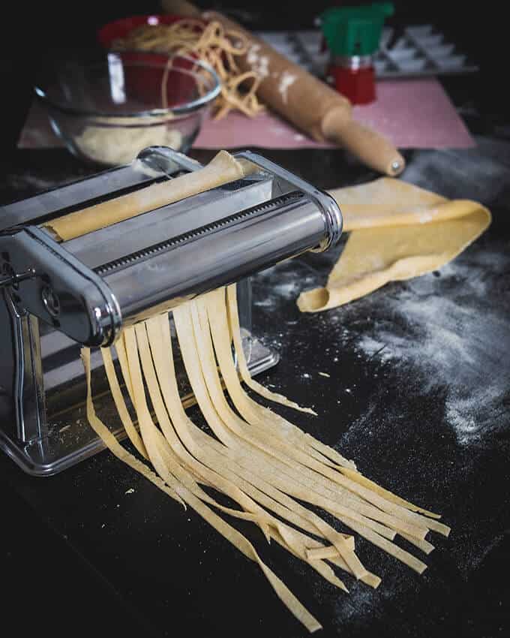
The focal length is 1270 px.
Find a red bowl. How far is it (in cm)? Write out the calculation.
Location: (146, 75)
Edges: (116, 20), (179, 103)
Size in the image = sqrt((179 - 116)^2 + (103 - 20)^2) = 104 px
True size: about 11.7 cm
Depth = focal length * true size / size in the image = 1270 * 11.7 / 104 = 142.9 cm
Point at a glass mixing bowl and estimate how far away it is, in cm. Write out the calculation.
Location: (127, 103)
Edges: (46, 111), (217, 94)
Size in the image = sqrt((217 - 46)^2 + (111 - 94)^2) = 172 px
True size: about 19.1 cm
Depth = focal length * true size / size in the image = 1270 * 19.1 / 172 = 141.0 cm
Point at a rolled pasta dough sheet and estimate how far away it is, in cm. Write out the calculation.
Location: (394, 239)
Edges: (298, 300), (472, 201)
Size in the image = sqrt((472 - 298)^2 + (300 - 201)^2) = 200 px
True size: about 20.0 cm
Depth = focal length * true size / size in the image = 1270 * 20.0 / 200 = 127.0 cm
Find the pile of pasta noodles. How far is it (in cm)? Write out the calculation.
Location: (247, 451)
Edges: (118, 340), (421, 571)
Size in the image = sqrt((421 - 118)^2 + (571 - 340)^2) = 381 px
True size: about 29.9 cm
Depth = focal length * true size / size in the image = 1270 * 29.9 / 381 = 99.7 cm
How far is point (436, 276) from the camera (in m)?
1.22
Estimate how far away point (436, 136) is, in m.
1.47
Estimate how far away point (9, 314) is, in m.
0.97
